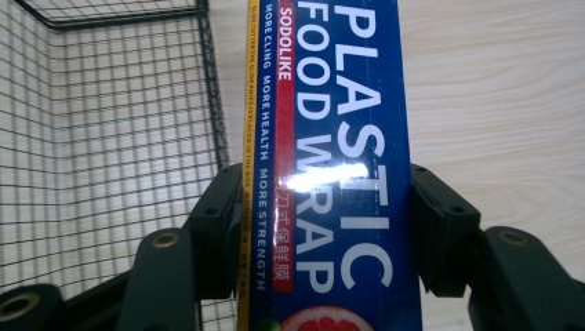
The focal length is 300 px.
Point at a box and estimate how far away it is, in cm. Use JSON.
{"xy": [330, 279], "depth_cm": 8.0}
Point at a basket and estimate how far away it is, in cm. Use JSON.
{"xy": [115, 145], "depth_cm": 26.2}
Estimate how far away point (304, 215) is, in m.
0.08
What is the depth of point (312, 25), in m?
0.10
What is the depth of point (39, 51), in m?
0.27
